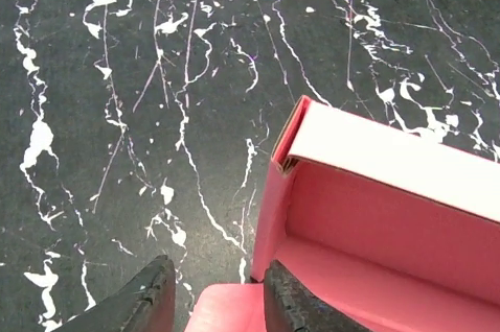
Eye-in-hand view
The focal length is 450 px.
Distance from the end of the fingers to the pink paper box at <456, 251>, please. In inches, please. 3.1 inches
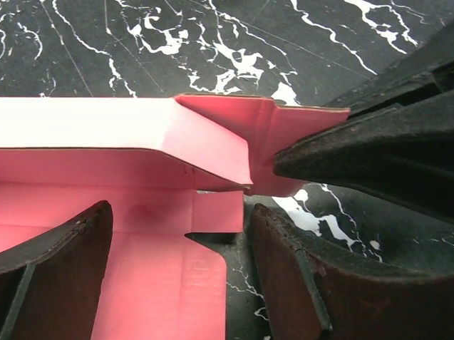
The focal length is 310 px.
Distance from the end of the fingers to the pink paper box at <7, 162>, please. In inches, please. 3.4 inches
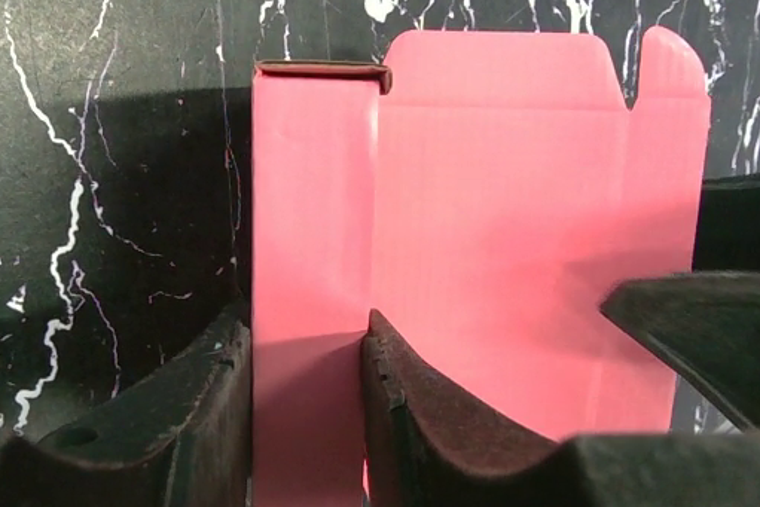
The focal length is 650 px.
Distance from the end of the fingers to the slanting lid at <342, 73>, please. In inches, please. 2.2 inches
